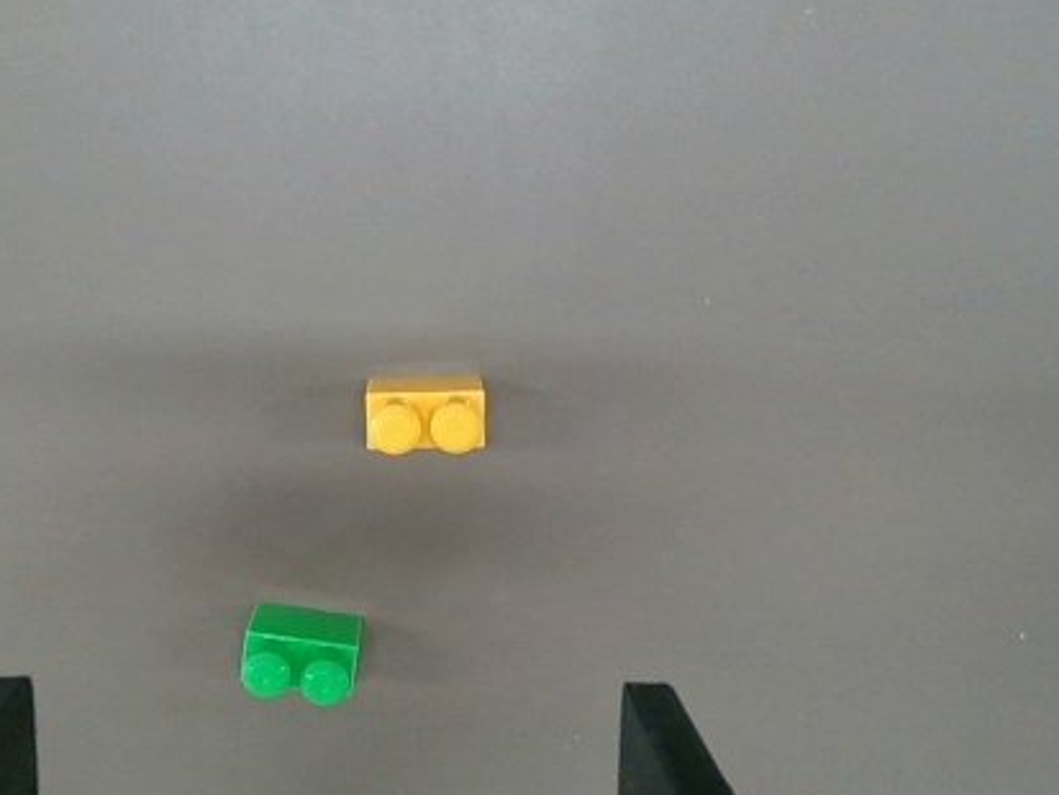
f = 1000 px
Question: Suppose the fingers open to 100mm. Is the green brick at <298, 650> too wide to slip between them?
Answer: No

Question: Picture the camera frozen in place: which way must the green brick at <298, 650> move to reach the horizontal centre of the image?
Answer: Right

